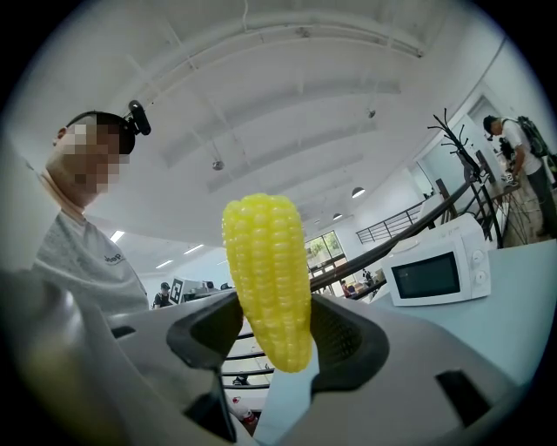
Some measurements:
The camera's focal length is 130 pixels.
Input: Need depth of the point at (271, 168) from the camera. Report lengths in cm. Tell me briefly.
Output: In camera coordinates, the point at (271, 168) has a depth of 355.0 cm.
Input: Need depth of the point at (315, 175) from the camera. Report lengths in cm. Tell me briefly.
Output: In camera coordinates, the point at (315, 175) has a depth of 451.0 cm.
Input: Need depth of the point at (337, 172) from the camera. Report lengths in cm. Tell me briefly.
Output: In camera coordinates, the point at (337, 172) has a depth of 474.0 cm.
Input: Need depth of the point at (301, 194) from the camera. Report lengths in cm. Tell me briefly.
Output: In camera coordinates, the point at (301, 194) has a depth of 543.0 cm.
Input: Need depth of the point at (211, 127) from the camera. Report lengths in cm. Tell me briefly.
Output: In camera coordinates, the point at (211, 127) has a depth of 180.8 cm.
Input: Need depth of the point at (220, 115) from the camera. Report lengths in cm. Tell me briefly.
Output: In camera coordinates, the point at (220, 115) has a depth of 165.4 cm.
